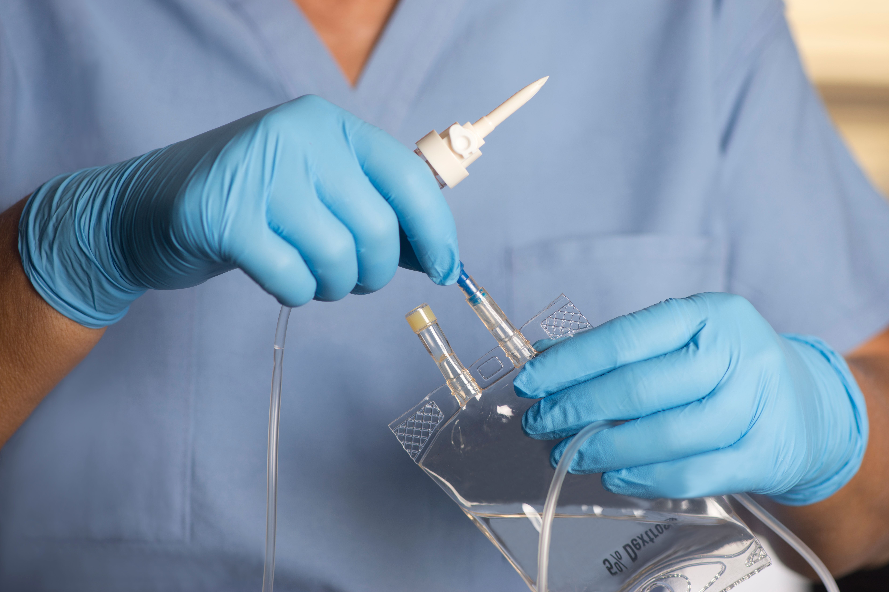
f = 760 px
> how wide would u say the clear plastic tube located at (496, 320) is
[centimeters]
0.9
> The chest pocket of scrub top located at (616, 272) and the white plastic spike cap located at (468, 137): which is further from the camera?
chest pocket of scrub top
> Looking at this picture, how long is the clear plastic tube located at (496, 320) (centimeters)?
5.1
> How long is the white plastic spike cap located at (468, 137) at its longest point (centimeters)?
5.8
